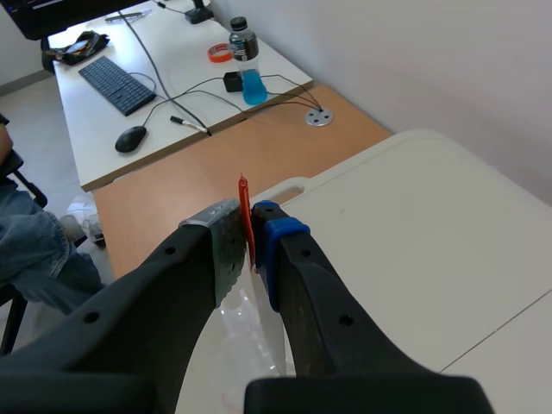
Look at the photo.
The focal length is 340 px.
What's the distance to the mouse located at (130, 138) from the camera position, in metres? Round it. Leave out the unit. 0.90
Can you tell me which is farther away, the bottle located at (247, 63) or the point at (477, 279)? bottle located at (247, 63)
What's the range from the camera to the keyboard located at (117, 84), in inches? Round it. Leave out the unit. 43
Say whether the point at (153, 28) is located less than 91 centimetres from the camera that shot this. no
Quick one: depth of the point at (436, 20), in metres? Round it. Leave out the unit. 0.56
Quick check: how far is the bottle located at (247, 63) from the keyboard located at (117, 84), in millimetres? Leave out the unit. 501
